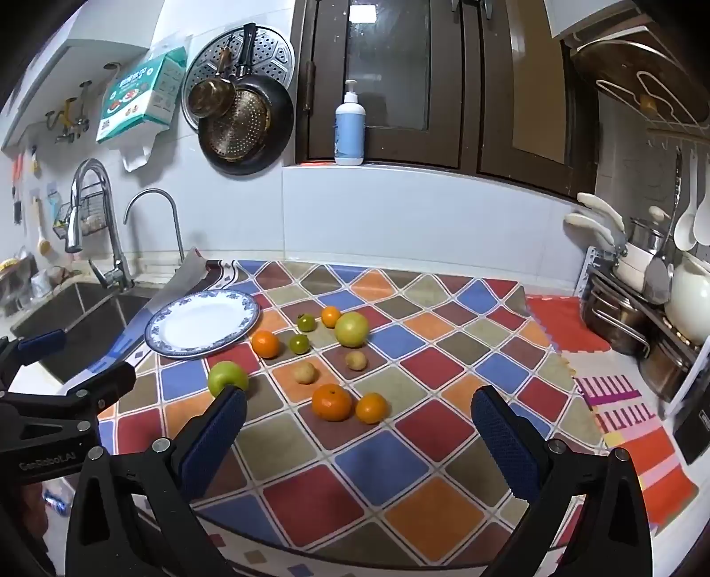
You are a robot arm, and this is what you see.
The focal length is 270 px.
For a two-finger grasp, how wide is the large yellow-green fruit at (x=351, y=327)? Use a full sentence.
The large yellow-green fruit at (x=351, y=327) measures 0.046 metres across.
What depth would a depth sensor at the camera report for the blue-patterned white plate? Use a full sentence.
The camera sees the blue-patterned white plate at a depth of 0.428 metres.
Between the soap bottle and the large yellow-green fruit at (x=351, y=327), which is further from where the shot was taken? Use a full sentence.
Of the pair the large yellow-green fruit at (x=351, y=327) and the soap bottle, the one farther out is the soap bottle.
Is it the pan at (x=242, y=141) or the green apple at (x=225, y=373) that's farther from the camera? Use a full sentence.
Between the green apple at (x=225, y=373) and the pan at (x=242, y=141), the one that lies farther from the camera is the pan.
